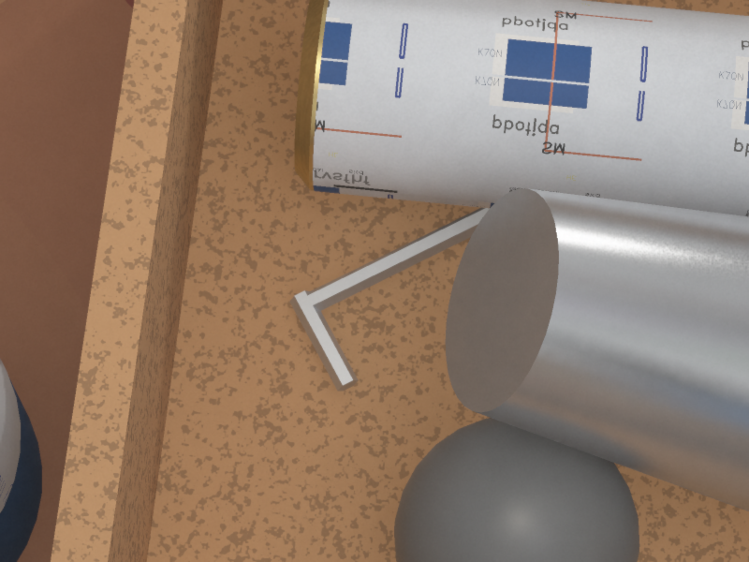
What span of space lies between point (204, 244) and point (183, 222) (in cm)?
2.0

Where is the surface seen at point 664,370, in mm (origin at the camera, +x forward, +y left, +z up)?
(497, -62, -19)

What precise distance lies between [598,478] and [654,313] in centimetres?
5.0

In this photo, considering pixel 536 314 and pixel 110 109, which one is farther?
pixel 110 109

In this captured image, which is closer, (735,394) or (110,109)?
(735,394)

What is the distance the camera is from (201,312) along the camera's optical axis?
591 mm

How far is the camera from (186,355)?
1.927ft

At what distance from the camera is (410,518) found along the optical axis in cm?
53.1

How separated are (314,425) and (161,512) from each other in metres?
0.043

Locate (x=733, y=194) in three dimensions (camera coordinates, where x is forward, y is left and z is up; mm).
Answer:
(558, -86, 21)

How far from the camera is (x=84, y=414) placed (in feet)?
1.665

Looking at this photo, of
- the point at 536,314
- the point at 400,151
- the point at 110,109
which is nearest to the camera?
the point at 536,314

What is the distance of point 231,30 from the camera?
0.616 metres

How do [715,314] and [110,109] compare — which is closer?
[715,314]

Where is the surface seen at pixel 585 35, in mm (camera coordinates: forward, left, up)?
(557, -50, 58)

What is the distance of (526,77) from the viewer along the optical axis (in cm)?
55.3

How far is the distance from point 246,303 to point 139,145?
76 mm

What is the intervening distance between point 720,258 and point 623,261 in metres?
0.025

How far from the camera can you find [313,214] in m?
0.600

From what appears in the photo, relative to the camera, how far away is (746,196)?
0.558 metres

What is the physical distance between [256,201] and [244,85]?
0.107 ft

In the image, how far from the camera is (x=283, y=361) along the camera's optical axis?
587mm

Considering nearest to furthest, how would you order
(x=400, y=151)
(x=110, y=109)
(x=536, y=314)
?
(x=536, y=314), (x=400, y=151), (x=110, y=109)
